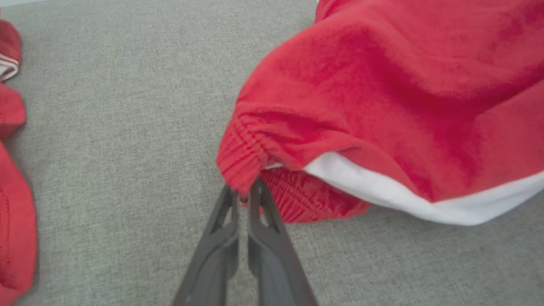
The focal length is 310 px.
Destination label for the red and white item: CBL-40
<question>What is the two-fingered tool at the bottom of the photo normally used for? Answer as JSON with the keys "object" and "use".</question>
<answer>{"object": "gripper", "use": "grasping and moving things"}</answer>
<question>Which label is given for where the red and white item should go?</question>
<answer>CBL-40</answer>
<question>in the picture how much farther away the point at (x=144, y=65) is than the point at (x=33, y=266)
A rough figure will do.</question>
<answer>8 cm.</answer>
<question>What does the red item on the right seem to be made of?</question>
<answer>It seems to be made of a soft, velvety fabric.</answer>
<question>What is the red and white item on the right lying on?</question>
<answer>A grey surface</answer>
